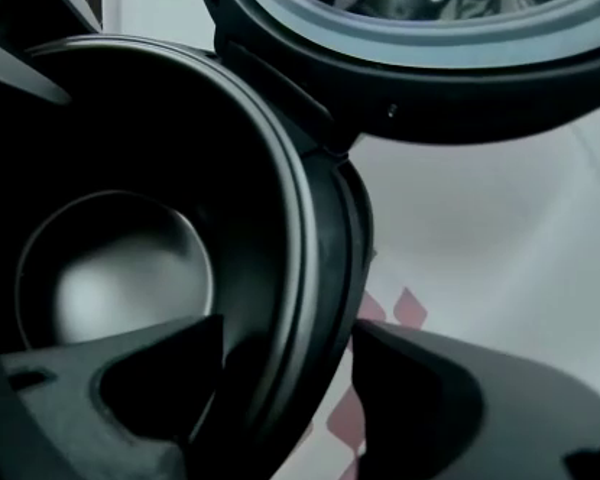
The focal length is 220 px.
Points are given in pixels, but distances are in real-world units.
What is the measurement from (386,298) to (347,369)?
0.388ft

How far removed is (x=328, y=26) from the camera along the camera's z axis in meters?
0.073

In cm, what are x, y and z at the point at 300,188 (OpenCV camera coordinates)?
(0.0, -1.9, 7.8)

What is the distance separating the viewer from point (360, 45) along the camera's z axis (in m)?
0.070

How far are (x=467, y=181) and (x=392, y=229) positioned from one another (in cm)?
11.9

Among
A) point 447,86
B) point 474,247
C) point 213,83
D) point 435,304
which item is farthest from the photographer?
point 435,304

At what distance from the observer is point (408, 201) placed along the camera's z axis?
0.267 meters

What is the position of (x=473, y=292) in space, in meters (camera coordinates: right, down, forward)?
(0.240, 0.078, 0.260)

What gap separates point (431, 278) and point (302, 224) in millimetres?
302

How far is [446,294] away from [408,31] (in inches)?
13.09

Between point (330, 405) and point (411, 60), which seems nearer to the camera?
point (411, 60)

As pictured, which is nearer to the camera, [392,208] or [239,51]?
[239,51]

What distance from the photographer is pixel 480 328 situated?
274 mm

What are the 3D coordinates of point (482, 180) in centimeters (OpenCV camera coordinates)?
(20.9, -6.3, 20.4)

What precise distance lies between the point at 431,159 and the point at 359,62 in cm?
20.6

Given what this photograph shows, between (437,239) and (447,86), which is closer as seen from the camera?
(447,86)

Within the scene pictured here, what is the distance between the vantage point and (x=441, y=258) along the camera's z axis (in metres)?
0.273

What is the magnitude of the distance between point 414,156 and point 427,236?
0.350ft

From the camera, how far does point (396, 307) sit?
0.320 m

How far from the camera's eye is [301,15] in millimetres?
75

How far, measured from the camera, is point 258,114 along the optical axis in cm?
8.4

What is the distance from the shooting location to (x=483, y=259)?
234mm

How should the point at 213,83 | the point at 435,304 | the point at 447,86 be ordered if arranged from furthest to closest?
the point at 435,304 → the point at 213,83 → the point at 447,86
